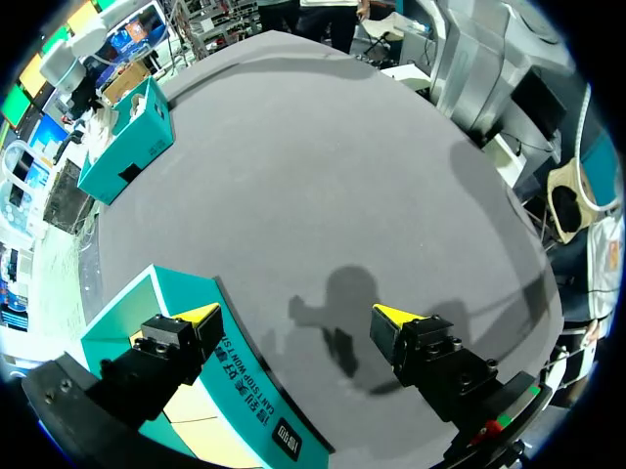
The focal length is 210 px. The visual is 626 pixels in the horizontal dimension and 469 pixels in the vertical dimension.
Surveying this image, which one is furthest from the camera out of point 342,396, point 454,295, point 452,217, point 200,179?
point 200,179

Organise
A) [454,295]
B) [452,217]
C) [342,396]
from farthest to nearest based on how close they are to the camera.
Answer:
[452,217], [454,295], [342,396]

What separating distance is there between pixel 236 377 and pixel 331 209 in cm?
27.4

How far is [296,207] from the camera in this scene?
1.087 feet

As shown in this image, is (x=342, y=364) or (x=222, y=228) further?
(x=222, y=228)

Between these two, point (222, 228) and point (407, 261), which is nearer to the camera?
point (407, 261)

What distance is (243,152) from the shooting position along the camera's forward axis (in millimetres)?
382

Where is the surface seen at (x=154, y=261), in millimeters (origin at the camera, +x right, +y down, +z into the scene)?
(-308, 56, 334)

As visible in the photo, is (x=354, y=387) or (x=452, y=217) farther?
(x=452, y=217)

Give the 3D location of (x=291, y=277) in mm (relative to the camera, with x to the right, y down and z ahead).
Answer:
(-21, 63, 299)

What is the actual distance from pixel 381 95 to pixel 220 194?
1.434ft

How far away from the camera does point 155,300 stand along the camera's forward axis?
0.538ft

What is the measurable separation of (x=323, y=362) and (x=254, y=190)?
0.302m

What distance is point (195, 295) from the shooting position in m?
0.229

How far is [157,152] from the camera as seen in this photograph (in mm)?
420

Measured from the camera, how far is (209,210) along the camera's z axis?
35.0 centimetres

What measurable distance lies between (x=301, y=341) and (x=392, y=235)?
0.681ft

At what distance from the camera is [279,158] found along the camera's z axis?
365 mm

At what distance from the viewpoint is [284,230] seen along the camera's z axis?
1.057 feet

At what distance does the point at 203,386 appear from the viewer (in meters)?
0.135

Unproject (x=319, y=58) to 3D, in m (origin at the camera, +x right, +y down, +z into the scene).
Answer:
(0.042, -0.564, 0.484)

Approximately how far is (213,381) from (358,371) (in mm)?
199

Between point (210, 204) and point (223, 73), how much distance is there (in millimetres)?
555
